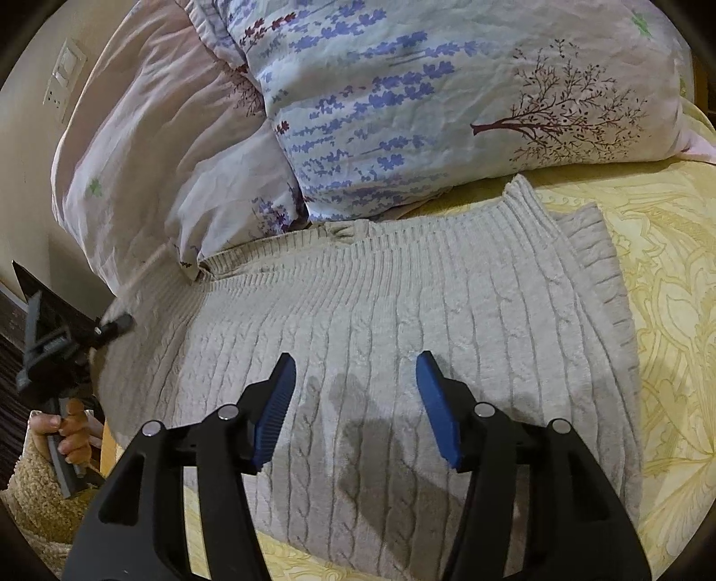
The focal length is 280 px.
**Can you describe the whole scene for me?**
A light grey cable-knit garment lies on yellow bedding with a leafy pattern, and behind it is pale bedding printed with bare trees and blue and red leaves. Black gripper fingers come in from the bottom of the view. At the left, a hand in a fuzzy beige sleeve holds a second black gripping tool by the garment's edge.

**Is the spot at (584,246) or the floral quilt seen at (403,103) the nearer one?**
the spot at (584,246)

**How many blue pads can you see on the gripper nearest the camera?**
Two blue pads.

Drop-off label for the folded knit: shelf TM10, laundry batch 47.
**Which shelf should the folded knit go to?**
It should go to shelf TM10.

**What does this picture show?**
A gripper with black fingers reaches over a light grey cable-knit garment spread on yellow patterned bedding, while someone at the left holds another black gripping tool near it.

